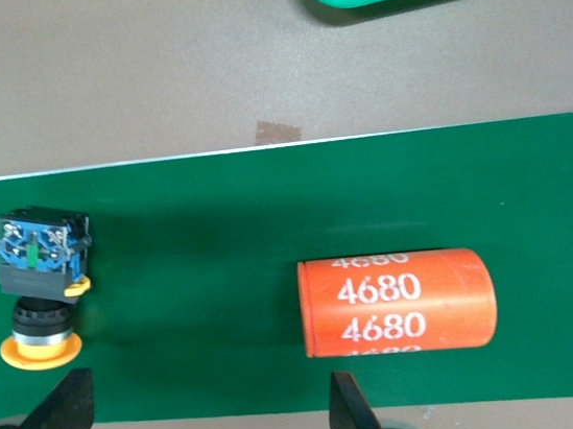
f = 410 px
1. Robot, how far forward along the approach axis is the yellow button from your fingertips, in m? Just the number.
0.038
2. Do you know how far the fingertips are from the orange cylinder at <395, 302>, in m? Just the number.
0.085
